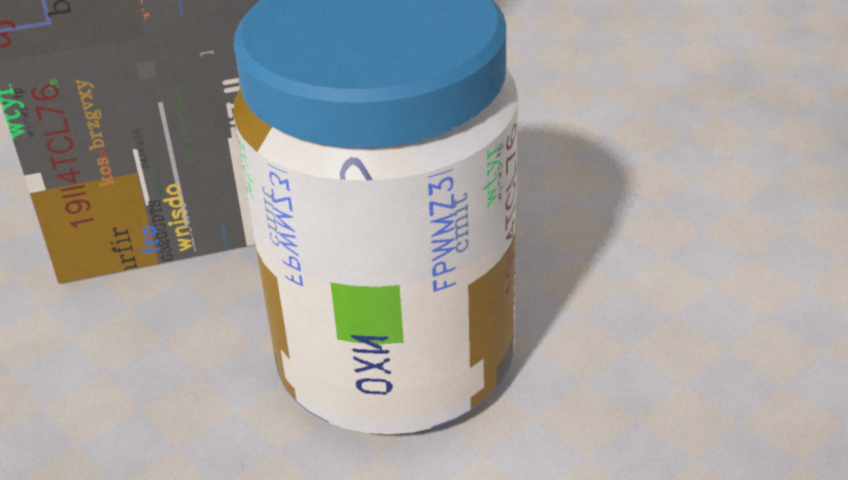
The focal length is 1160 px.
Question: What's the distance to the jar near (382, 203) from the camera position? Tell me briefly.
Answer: The jar near (382, 203) sits about 25.3 cm away.

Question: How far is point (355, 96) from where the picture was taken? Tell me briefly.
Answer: The camera is 24.0 cm from point (355, 96).

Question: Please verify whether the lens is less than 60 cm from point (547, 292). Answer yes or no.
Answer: yes

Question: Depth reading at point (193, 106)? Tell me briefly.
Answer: It's about 33.5 cm away.

